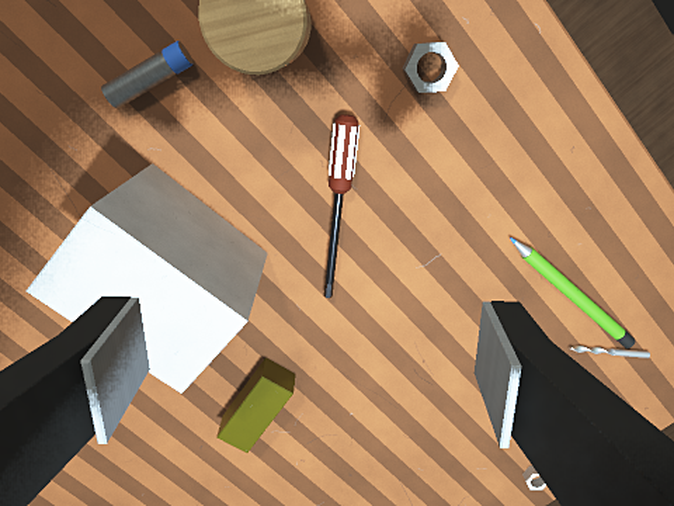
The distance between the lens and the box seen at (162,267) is 0.256 meters.
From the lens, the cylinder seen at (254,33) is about 0.250 meters away.
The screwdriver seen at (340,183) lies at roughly 0.324 meters from the camera.
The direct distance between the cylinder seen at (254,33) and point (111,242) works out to 0.114 meters.
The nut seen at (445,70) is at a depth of 0.303 meters.
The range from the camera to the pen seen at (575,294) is 0.357 meters.
